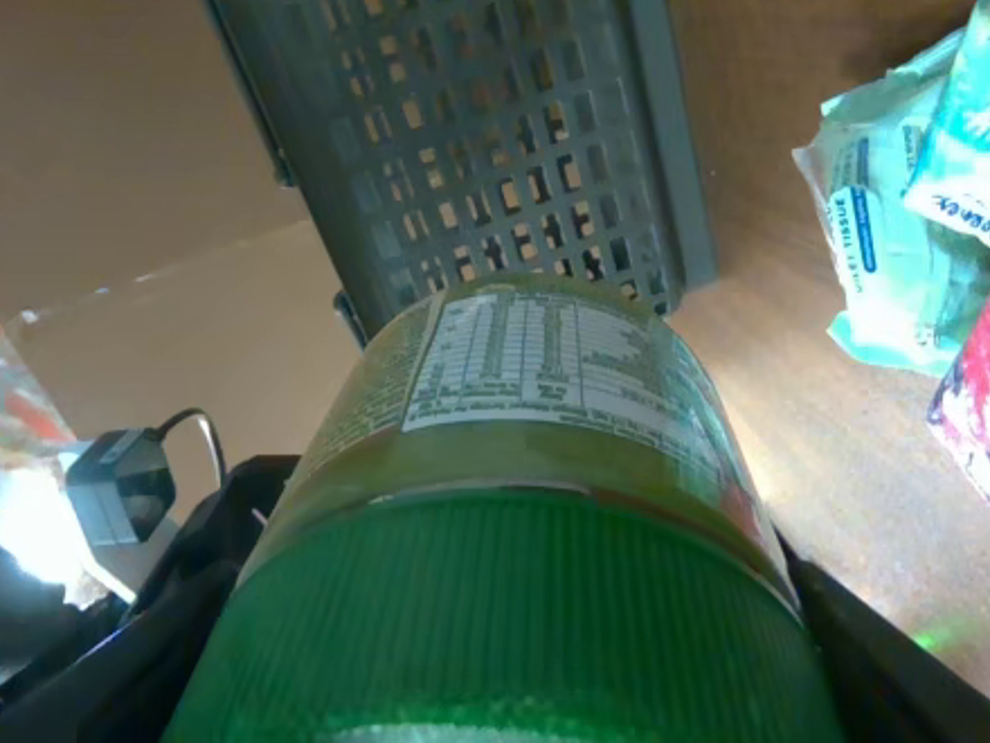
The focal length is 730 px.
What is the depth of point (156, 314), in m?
0.924
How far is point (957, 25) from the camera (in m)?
0.251
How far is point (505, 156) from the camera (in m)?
0.496
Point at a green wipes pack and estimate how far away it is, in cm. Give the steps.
Pixel: (916, 269)
Edge pixels: (875, 83), (924, 371)
Span in pixels = √((924 - 875)² + (371 - 83)²) = 292 px
Real span ≈ 10.9 cm
Depth = focal length × real span / span in pixels = 730 × 10.9 / 292 = 27.2 cm
